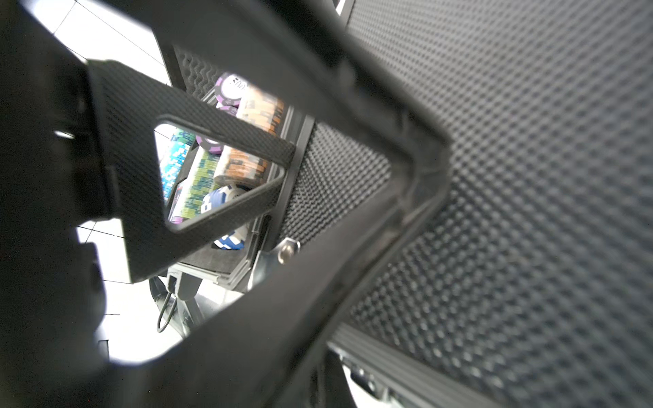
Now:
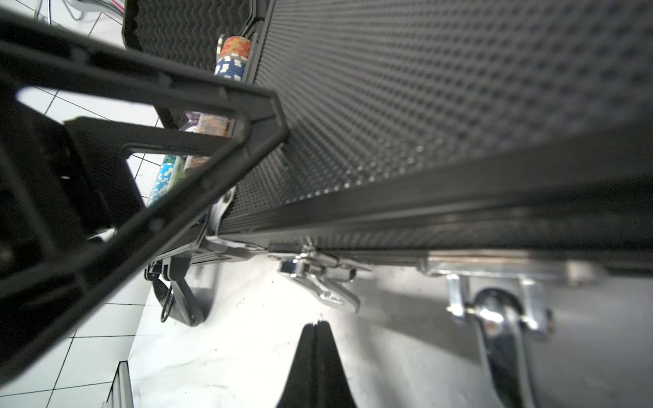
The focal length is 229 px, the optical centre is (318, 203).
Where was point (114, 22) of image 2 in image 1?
out of view
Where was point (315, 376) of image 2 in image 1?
on the gripper
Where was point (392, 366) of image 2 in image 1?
out of view
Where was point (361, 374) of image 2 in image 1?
out of view
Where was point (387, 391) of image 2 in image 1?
out of view
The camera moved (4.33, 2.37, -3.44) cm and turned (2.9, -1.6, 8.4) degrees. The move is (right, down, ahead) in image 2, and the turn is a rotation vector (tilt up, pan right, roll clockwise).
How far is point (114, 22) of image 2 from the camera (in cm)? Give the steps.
In image 1: out of view, so can't triangulate
Estimated depth ≈ 48.7 cm
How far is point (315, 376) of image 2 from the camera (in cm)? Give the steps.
In image 1: it moves with the camera, so can't triangulate
Estimated depth ≈ 6.7 cm
